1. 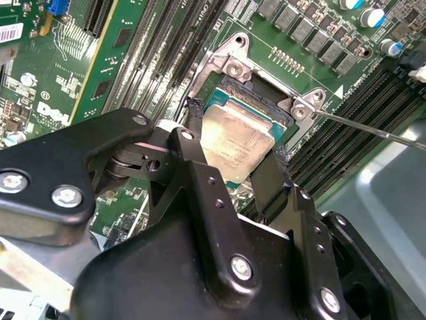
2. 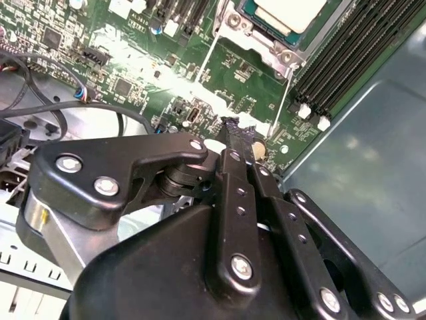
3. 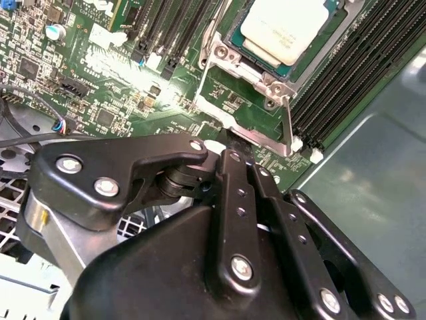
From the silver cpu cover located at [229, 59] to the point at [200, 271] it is 14.4 centimeters.
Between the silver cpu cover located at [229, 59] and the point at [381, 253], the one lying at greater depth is the silver cpu cover located at [229, 59].
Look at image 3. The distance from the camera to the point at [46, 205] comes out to 6.9 centimeters.
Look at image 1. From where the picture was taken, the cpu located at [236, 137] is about 14.3 centimeters away.
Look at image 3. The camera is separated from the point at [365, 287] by 8.4 centimeters.
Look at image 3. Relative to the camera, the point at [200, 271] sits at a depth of 6.4 centimeters.
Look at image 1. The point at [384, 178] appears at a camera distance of 16.9 centimeters.
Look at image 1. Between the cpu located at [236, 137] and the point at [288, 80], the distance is 4.5 centimeters.
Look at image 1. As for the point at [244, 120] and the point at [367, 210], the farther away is the point at [367, 210].
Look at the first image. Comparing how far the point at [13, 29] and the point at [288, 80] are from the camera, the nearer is the point at [13, 29].
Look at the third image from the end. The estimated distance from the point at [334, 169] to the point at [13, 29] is 19.1 centimeters.
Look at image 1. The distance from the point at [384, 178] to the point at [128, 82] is 16.9 centimeters.
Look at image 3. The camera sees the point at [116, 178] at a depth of 7.5 centimeters.
